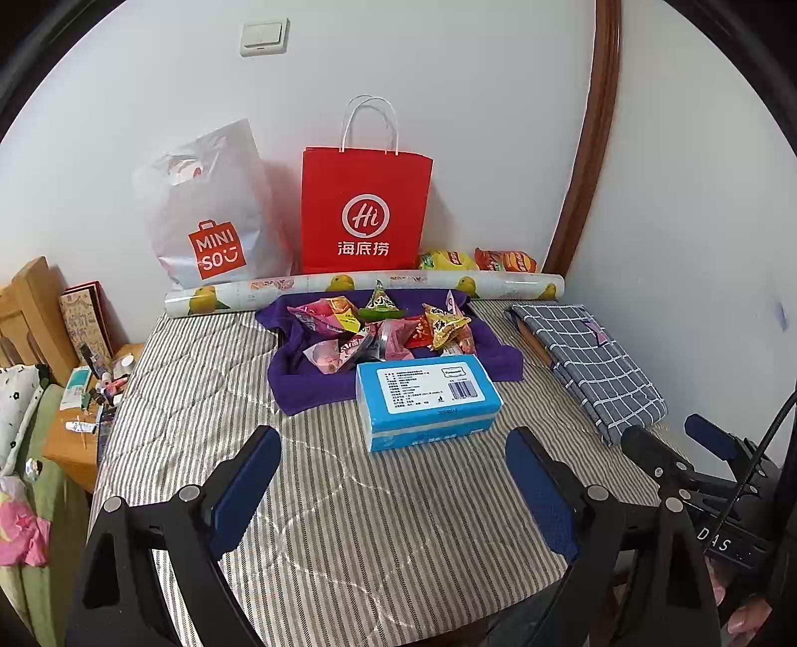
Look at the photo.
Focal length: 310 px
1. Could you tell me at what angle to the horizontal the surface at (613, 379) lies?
about 4 degrees
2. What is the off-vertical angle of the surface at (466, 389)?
about 86 degrees
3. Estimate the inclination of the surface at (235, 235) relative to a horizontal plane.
about 82 degrees
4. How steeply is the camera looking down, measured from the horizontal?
about 34 degrees
